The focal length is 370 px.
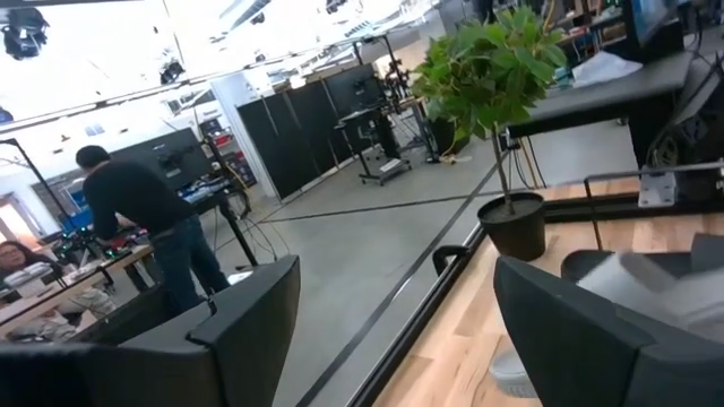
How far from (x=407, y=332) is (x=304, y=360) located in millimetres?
2008

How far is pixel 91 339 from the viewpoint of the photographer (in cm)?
240.8

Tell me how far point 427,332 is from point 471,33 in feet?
1.561

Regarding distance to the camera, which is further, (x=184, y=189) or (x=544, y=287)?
(x=184, y=189)

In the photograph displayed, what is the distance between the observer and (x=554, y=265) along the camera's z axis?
0.635 m

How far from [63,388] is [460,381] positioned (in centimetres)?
52.8

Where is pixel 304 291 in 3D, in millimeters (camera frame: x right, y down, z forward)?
(-546, 755, 3307)

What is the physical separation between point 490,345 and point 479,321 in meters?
0.057

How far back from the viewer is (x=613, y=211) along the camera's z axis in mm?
689

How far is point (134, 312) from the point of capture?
2.557 meters

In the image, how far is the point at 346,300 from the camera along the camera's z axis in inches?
113.16

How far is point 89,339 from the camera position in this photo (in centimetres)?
241.1

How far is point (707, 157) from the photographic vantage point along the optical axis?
1.821ft

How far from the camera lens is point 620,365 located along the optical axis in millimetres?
61

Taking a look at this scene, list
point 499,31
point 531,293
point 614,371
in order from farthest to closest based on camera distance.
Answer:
point 499,31
point 531,293
point 614,371

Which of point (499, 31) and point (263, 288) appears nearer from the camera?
point (263, 288)

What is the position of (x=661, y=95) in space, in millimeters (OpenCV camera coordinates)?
(716, -271, 877)

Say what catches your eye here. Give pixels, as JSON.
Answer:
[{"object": "person", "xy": [148, 226]}]
